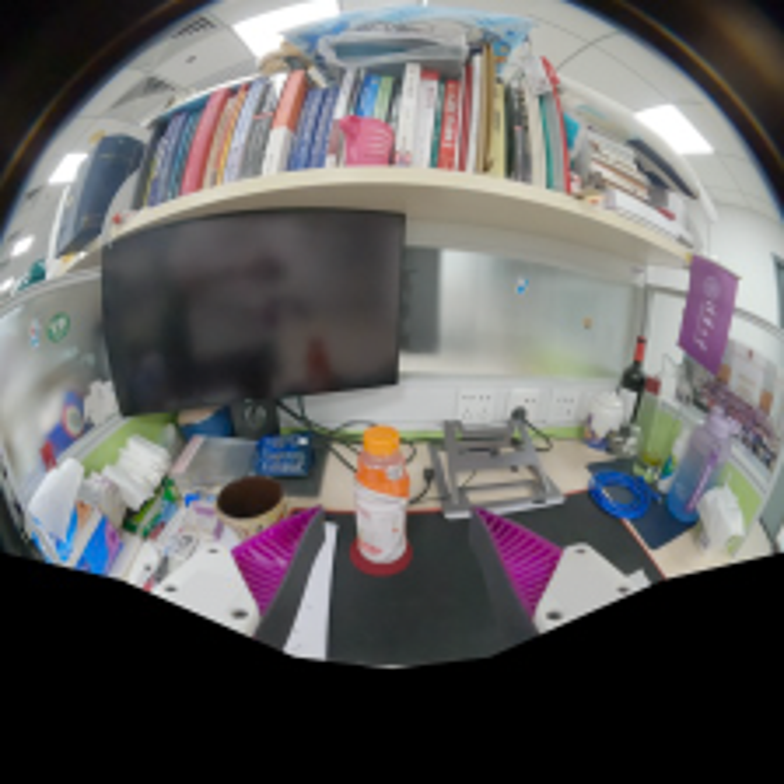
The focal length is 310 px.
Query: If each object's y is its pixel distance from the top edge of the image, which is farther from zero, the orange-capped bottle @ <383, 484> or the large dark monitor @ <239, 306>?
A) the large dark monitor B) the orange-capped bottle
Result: B
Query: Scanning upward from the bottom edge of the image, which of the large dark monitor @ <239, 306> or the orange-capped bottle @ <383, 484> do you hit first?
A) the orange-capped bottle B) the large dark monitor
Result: A
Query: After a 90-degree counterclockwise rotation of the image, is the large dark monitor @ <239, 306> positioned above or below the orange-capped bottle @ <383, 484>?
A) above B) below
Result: B
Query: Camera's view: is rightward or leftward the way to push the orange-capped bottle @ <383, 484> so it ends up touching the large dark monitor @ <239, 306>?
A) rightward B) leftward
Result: B
